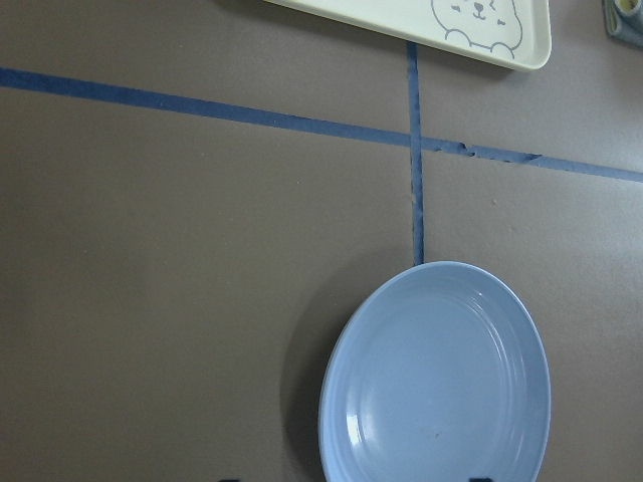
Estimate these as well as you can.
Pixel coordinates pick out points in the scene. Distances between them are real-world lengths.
Point (301, 386) and point (36, 456): distance?
Answer: 5.7 in
Point (108, 54) and point (172, 381): distance?
Answer: 7.3 in
Point (67, 453) and point (123, 367): distance?
Answer: 1.9 in
Is point (301, 386) further back in the scene than point (67, 453)? True or false?
Answer: true
Tell me how far into the scene point (123, 367) sits, measured from the camera.
Answer: 9.9 in
Report the depth value at point (286, 46).
Answer: 12.2 in
